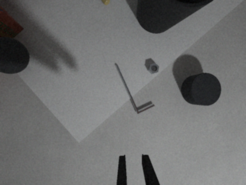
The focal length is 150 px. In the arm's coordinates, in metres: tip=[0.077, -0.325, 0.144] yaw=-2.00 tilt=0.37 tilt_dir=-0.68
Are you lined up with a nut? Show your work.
Nut: pixel (155, 66)
Going straight down, the gripper lands at: (122, 134)
Error right in the image: about 0.047 m
Error up in the image: about 0.091 m
Image right, in the arm's axes = (cos(yaw), sin(yaw)) = (cos(-2.00), sin(-2.00)) = (-0.416, -0.909)
Image up, in the arm's axes = (-sin(yaw), cos(yaw)) = (0.909, -0.416)
Move = error right * image right + error up * image up = 0.047 * (-0.416, -0.909) + 0.091 * (0.909, -0.416) = (0.063, -0.081) m
Goal = tip + move = (0.077, -0.325) + (0.063, -0.081) = (0.140, -0.406) m
Distance to move = sqrt(0.063^2 + (-0.081)^2) = 0.103 m
Lined up (within 0.02 m)? 0.103 >= 0.02, so no
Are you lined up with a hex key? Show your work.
Hex key: pixel (130, 94)
Going straight down, the gripper lands at: (122, 134)
Error right in the image: about 0.011 m
Error up in the image: about 0.052 m
Image right, in the arm's axes = (cos(yaw), sin(yaw)) = (cos(-2.00), sin(-2.00)) = (-0.416, -0.909)
Image up, in the arm's axes = (-sin(yaw), cos(yaw)) = (0.909, -0.416)
Move = error right * image right + error up * image up = 0.011 * (-0.416, -0.909) + 0.052 * (0.909, -0.416) = (0.043, -0.032) m
Goal = tip + move = (0.077, -0.325) + (0.043, -0.032) = (0.120, -0.357) m
Distance to move = sqrt(0.043^2 + (-0.032)^2) = 0.054 m
Lined up (within 0.02 m)? 0.054 >= 0.02, so no
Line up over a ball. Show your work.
Ball: pixel (13, 56)
Going straight down, the gripper lands at: (122, 134)
Error right in the image: about -0.115 m
Error up in the image: about 0.096 m
Image right, in the arm's axes = (cos(yaw), sin(yaw)) = (cos(-2.00), sin(-2.00)) = (-0.416, -0.909)
Image up, in the arm's axes = (-sin(yaw), cos(yaw)) = (0.909, -0.416)
Move = error right * image right + error up * image up = -0.115 * (-0.416, -0.909) + 0.096 * (0.909, -0.416) = (0.135, 0.065) m
Goal = tip + move = (0.077, -0.325) + (0.135, 0.065) = (0.212, -0.260) m
Distance to move = sqrt(0.135^2 + 0.065^2) = 0.150 m
Lined up before the move (within 0.02 m)? 0.150 >= 0.02, so no
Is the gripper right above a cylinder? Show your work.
Cylinder: pixel (201, 89)
Going straight down, the gripper lands at: (122, 134)
Error right in the image: about 0.099 m
Error up in the image: about 0.057 m
Image right, in the arm's axes = (cos(yaw), sin(yaw)) = (cos(-2.00), sin(-2.00)) = (-0.416, -0.909)
Image up, in the arm's axes = (-sin(yaw), cos(yaw)) = (0.909, -0.416)
Move = error right * image right + error up * image up = 0.099 * (-0.416, -0.909) + 0.057 * (0.909, -0.416) = (0.011, -0.114) m
Goal = tip + move = (0.077, -0.325) + (0.011, -0.114) = (0.088, -0.439) m
Distance to move = sqrt(0.011^2 + (-0.114)^2) = 0.115 m
Lined up (within 0.02 m)? 0.115 >= 0.02, so no
